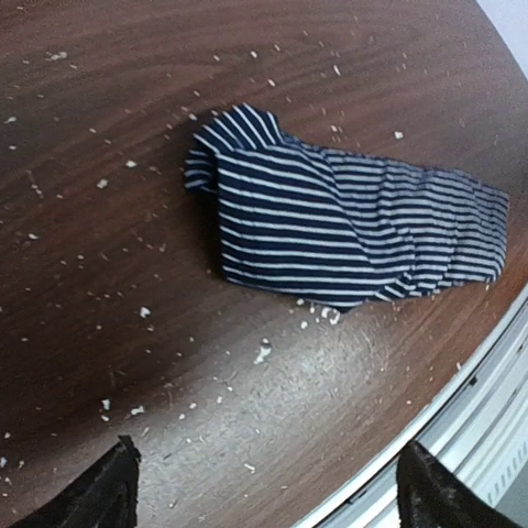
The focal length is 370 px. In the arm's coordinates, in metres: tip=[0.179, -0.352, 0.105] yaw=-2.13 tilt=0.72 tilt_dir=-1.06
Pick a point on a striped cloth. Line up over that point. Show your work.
Striped cloth: at (334, 228)
Spot straight below the gripper: (197, 408)
Offset right in the image ~ 0.062 m
Offset up in the image ~ 0.092 m
Image right, in the arm's axes = (cos(yaw), sin(yaw)) = (cos(-2.13), sin(-2.13)) = (-0.531, -0.848)
Image up, in the arm's axes = (-sin(yaw), cos(yaw)) = (0.848, -0.531)
Move = offset right * image right + offset up * image up = 0.062 * (-0.531, -0.848) + 0.092 * (0.848, -0.531) = (0.045, -0.101) m
New position = tip + move = (0.179, -0.352) + (0.045, -0.101) = (0.224, -0.453) m
Length of the move = sqrt(0.045**2 + (-0.101)**2) = 0.111 m
Already lined up (within 0.02 m)? 0.111 >= 0.02, so no
